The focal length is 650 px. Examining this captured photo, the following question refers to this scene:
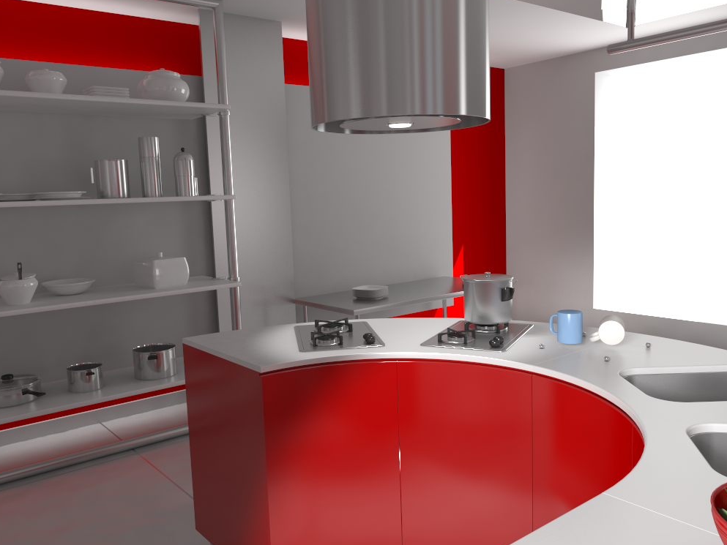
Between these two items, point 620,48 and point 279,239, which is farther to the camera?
point 279,239

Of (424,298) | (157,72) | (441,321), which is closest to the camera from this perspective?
(441,321)

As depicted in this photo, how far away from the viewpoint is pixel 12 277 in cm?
323

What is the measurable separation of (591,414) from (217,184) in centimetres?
308

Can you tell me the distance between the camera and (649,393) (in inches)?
74.1

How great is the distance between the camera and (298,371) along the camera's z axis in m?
2.11

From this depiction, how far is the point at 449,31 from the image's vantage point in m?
2.04

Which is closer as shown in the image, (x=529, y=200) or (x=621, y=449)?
(x=621, y=449)

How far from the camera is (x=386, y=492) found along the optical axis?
7.31 ft

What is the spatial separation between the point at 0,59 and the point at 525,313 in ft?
16.3

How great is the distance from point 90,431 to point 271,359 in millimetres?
2489

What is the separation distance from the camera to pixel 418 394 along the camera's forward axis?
217cm

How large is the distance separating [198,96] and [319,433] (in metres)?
2.76

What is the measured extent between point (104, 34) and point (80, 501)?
9.12 feet

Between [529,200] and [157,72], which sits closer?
[157,72]

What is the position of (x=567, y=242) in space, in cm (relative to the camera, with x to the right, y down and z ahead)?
(191, -28, 608)

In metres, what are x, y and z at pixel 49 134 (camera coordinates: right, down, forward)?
(-1.76, -0.77, 3.65)

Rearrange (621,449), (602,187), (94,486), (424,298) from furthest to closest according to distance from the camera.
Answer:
(602,187), (424,298), (94,486), (621,449)

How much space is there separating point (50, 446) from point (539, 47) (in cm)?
477

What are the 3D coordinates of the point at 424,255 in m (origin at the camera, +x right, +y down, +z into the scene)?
(0.52, -0.14, 5.52)

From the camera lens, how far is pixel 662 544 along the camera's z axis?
95 cm

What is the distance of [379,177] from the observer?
515cm

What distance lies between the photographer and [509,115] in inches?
254
